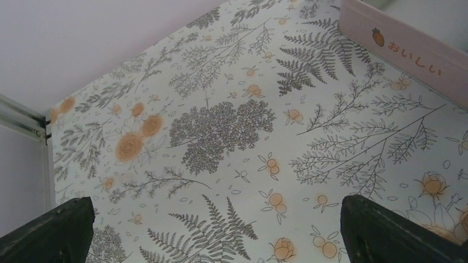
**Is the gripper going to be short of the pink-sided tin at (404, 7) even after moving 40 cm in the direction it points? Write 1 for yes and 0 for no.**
0

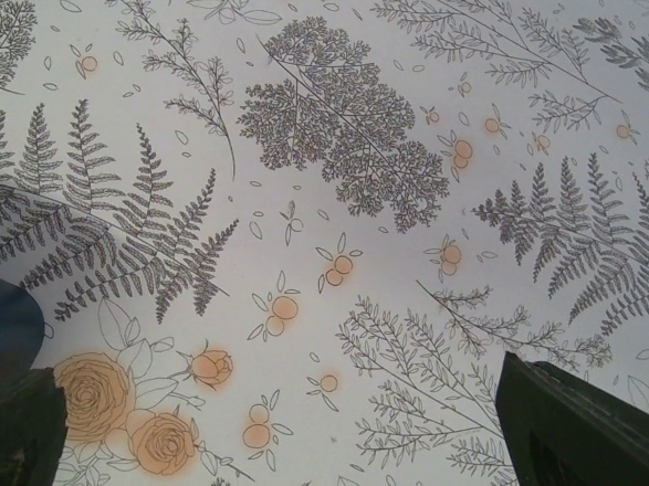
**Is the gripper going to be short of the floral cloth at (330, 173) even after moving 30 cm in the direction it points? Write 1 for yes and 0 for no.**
0

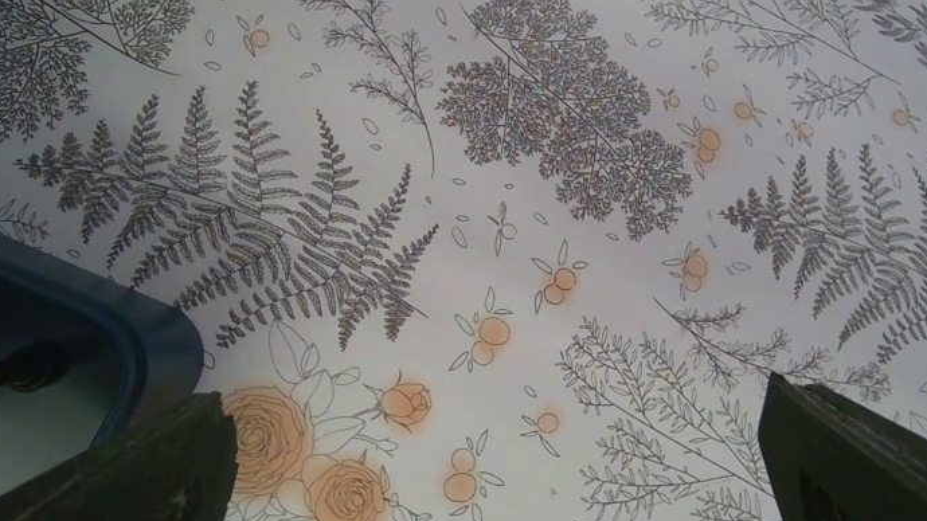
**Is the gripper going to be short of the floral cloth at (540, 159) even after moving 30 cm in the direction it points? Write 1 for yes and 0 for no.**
0

